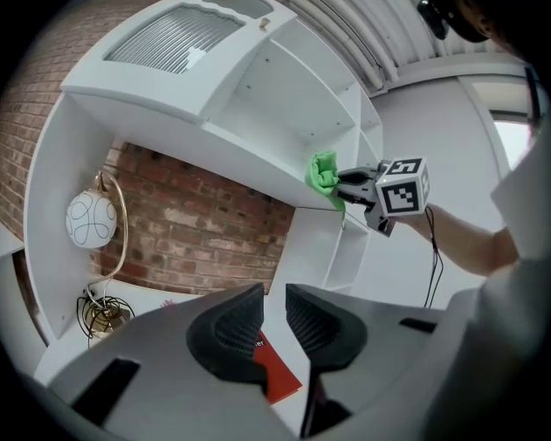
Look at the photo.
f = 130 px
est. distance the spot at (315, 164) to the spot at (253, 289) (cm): 25.1
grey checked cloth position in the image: No grey checked cloth in view.
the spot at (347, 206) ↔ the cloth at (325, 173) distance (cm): 18.6
